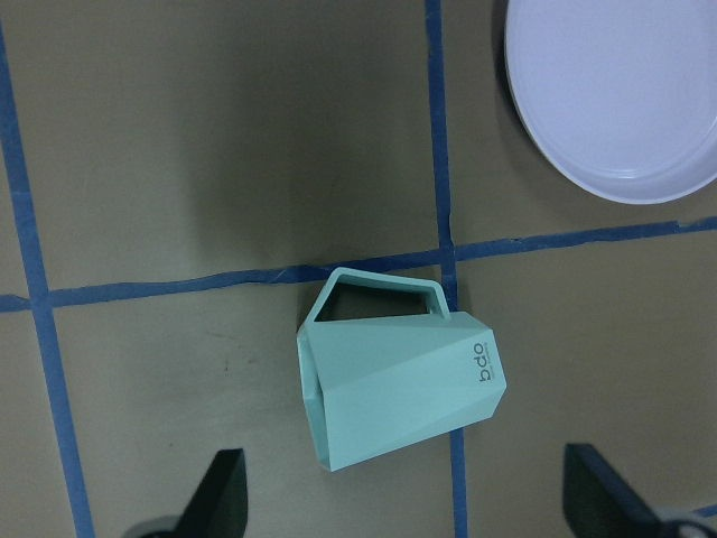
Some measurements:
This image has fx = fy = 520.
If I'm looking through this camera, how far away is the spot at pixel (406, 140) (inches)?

12.7in

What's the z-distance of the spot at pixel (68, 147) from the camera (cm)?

28.2cm

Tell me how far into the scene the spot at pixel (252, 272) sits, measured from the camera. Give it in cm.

31.5cm

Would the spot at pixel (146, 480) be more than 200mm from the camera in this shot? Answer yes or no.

yes

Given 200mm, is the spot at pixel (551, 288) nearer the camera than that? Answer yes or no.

no

